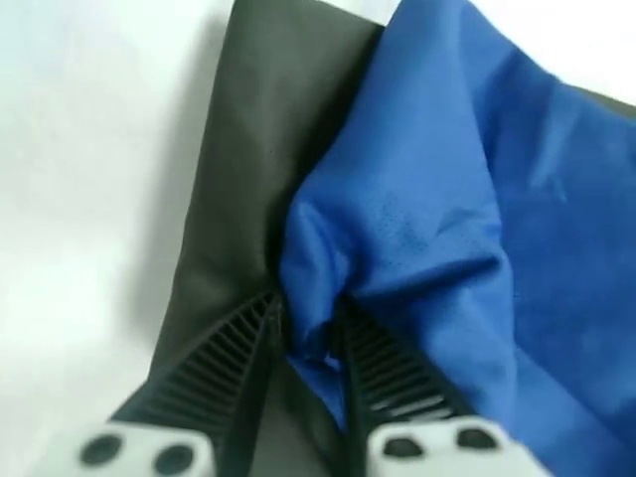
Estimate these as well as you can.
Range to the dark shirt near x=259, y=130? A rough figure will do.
Approximately 5 in.
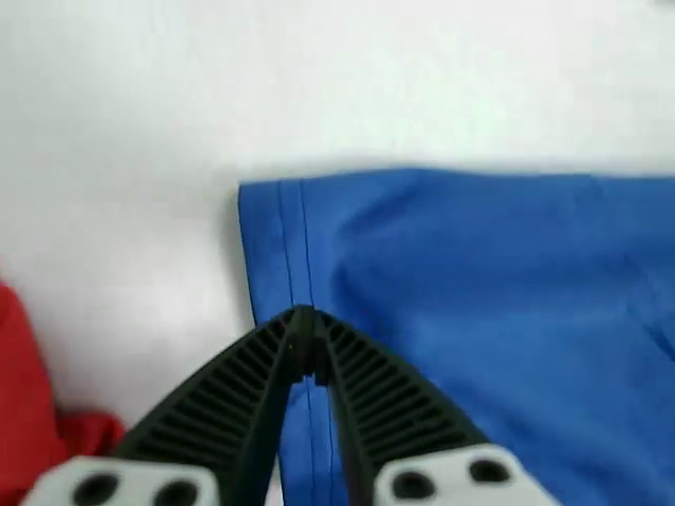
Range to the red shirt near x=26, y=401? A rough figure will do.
Approximately 7 in.
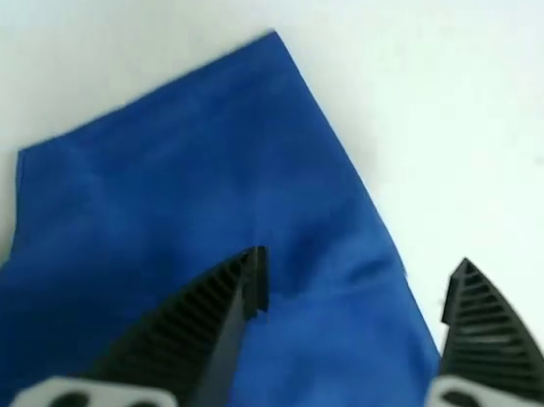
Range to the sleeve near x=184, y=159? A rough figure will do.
Approximately 6 in.
